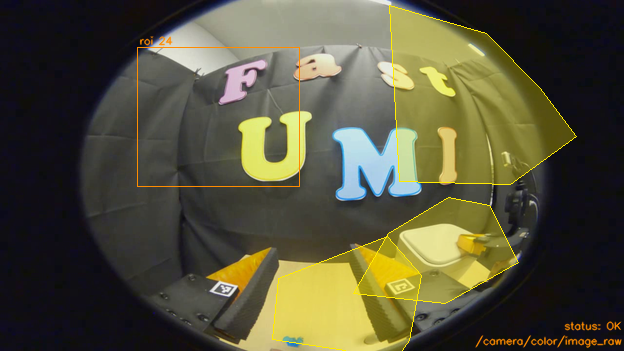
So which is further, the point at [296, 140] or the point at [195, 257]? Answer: point at [195, 257]
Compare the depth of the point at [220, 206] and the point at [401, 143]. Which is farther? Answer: point at [220, 206]
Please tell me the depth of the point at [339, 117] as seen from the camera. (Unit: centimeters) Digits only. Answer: 59
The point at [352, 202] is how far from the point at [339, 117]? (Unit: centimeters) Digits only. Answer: 41
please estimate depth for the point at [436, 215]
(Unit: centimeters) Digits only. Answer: 48
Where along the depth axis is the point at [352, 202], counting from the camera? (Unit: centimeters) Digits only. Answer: 61
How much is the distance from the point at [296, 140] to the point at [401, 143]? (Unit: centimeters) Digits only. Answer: 43
